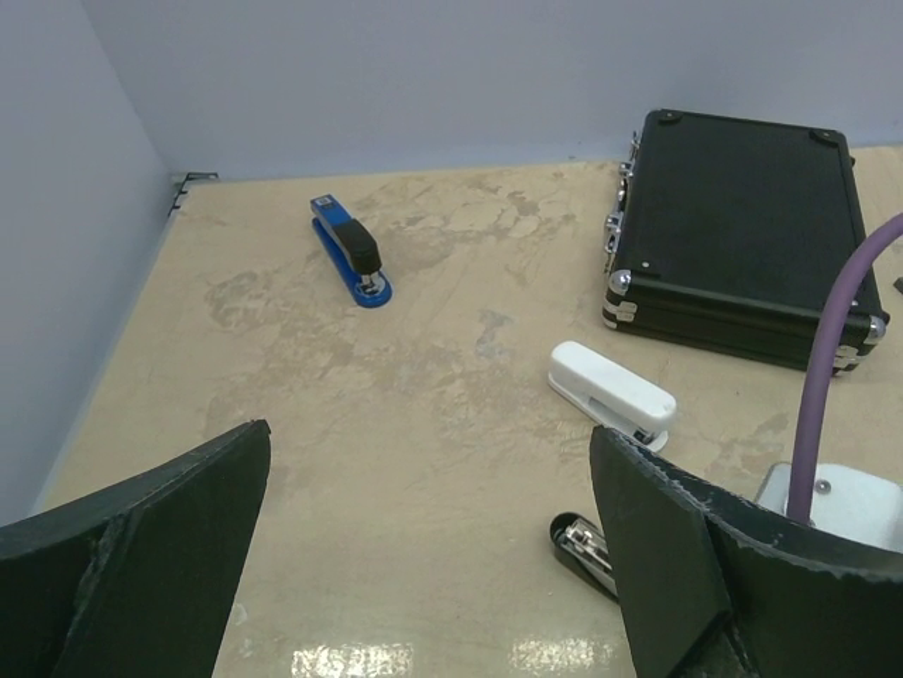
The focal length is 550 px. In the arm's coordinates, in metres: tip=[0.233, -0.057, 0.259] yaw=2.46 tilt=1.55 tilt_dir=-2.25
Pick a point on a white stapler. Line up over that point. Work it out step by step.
White stapler: pixel (607, 391)
Going straight down, the gripper lands at: (469, 643)
Gap right in the picture ≈ 0.105 m
Gap up in the picture ≈ 0.153 m
Picture right, in the arm's axes = (cos(yaw), sin(yaw)) = (cos(2.46), sin(2.46)) = (-0.777, 0.630)
Picture up, in the arm's axes = (-sin(yaw), cos(yaw)) = (-0.630, -0.777)
Move = gap right × picture right + gap up × picture up = 0.105 × (-0.777, 0.630) + 0.153 × (-0.630, -0.777) = (-0.178, -0.053) m
Goal = tip + move = (0.233, -0.057) + (-0.178, -0.053) = (0.055, -0.110) m
Distance to move = √((-0.178)² + (-0.053)²) = 0.186 m
Lined up before the move (within 0.02 m)? 0.186 ≥ 0.02, so no
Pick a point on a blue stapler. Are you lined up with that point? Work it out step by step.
Blue stapler: pixel (349, 243)
Going straight down, the gripper lands at: (469, 643)
Gap right in the picture ≈ -0.099 m
Gap up in the picture ≈ 0.311 m
Picture right, in the arm's axes = (cos(yaw), sin(yaw)) = (cos(2.46), sin(2.46)) = (-0.777, 0.630)
Picture up, in the arm's axes = (-sin(yaw), cos(yaw)) = (-0.630, -0.777)
Move = gap right × picture right + gap up × picture up = -0.099 × (-0.777, 0.630) + 0.311 × (-0.630, -0.777) = (-0.119, -0.304) m
Goal = tip + move = (0.233, -0.057) + (-0.119, -0.304) = (0.114, -0.361) m
Distance to move = √((-0.119)² + (-0.304)²) = 0.326 m
Lined up (within 0.02 m)? 0.326 ≥ 0.02, so no
